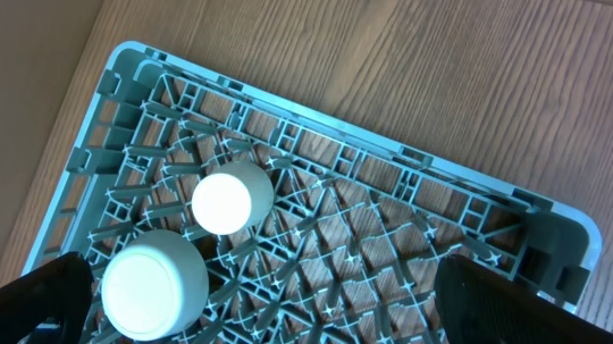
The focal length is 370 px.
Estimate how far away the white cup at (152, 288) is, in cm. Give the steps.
True span ≈ 11.4 cm
Opposite edges: (110, 321), (199, 254)
Span in the image = sqrt((199 - 110)^2 + (321 - 254)^2) = 111 px
Distance = focal length * true span / span in the image = 370 * 11.4 / 111 = 38.0 cm
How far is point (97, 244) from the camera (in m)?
0.494
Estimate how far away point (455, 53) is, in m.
0.418
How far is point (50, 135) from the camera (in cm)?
55.3
